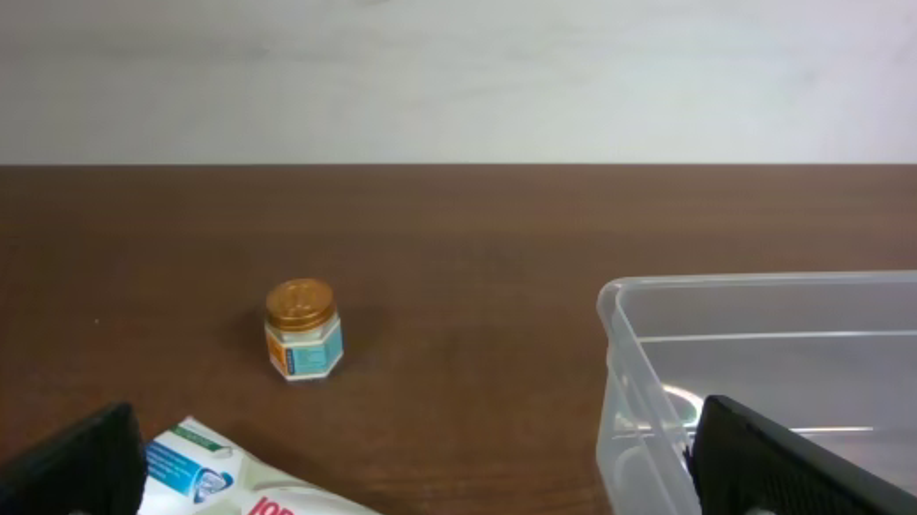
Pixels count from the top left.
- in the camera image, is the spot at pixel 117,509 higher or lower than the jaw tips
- Lower
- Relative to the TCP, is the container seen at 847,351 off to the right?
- Yes
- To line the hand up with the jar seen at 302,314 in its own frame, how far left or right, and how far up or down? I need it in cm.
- Left by 6.8 centimetres and down by 11.4 centimetres
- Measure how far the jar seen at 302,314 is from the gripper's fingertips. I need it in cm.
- 24.0 centimetres
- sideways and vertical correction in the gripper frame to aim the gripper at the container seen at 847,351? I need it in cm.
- Right by 21.7 centimetres and down by 11.1 centimetres
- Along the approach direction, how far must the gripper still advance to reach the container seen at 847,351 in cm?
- 16.2 centimetres
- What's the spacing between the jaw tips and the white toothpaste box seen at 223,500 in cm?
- 18.5 centimetres
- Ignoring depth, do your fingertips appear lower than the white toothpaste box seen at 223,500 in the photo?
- No
